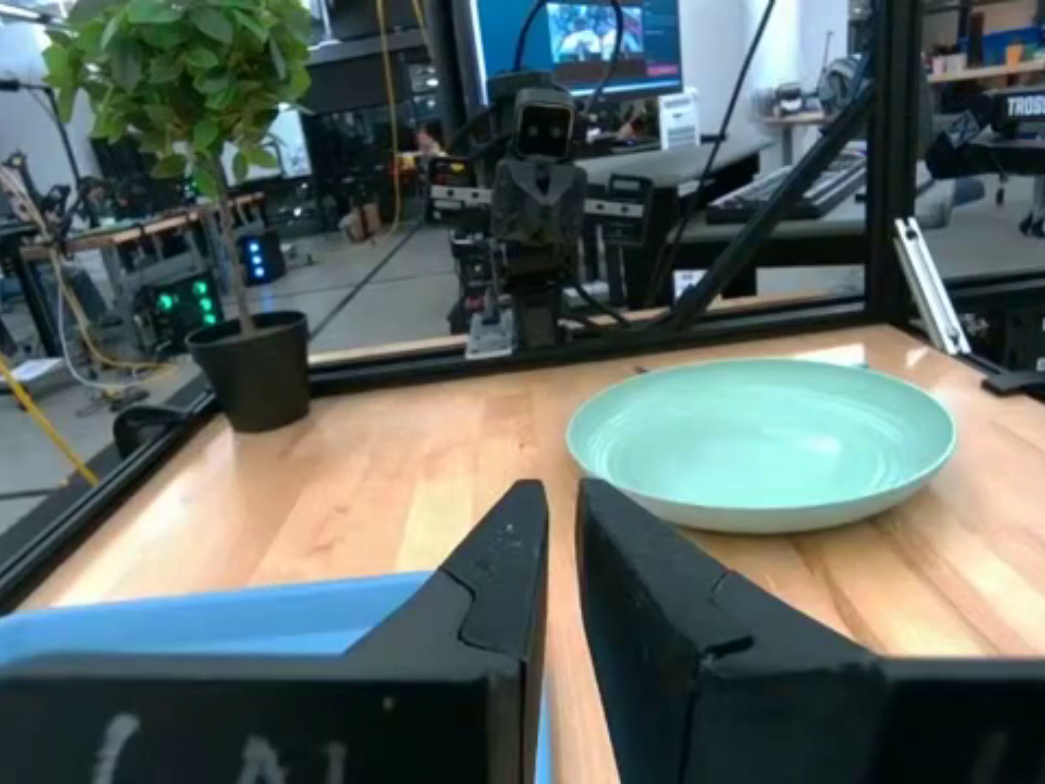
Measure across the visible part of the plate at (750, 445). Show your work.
Actual size: about 23.3 cm
Edge pixels: (569, 446), (954, 446)
Size in pixels = 954 - 569 = 385 px
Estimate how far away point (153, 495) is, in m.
0.59
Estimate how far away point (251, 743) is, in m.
0.04
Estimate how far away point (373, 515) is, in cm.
50.6
